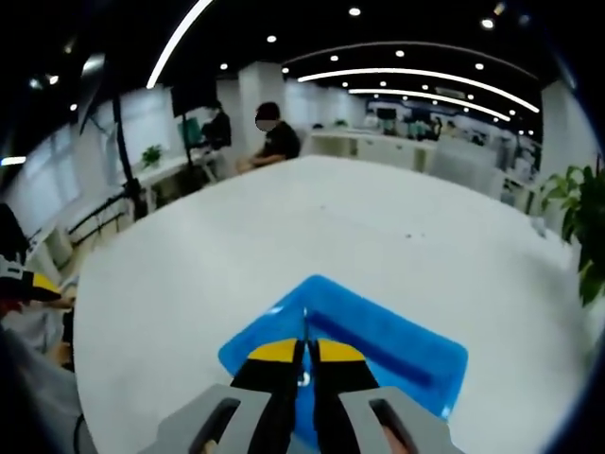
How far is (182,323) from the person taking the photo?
8.11 inches

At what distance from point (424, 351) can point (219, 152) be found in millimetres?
2339

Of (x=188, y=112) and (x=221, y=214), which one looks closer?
(x=221, y=214)

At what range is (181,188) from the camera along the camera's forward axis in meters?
2.022

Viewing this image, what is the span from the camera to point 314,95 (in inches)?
170.82

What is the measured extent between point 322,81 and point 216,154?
439.0 centimetres

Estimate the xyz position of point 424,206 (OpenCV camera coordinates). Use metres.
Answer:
(0.315, -0.089, 0.454)

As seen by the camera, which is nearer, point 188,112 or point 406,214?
point 406,214

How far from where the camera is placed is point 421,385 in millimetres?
130

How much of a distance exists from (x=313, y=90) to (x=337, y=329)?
18.932 feet

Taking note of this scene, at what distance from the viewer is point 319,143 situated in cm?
308.4

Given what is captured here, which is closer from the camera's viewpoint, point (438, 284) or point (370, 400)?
point (370, 400)

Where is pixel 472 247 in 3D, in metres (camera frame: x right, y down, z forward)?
(0.338, 0.014, 0.301)

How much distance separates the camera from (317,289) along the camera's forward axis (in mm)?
192

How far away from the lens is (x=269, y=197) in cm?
53.3

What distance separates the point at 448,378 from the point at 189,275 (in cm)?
35.5

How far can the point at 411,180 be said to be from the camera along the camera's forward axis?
2.095 feet
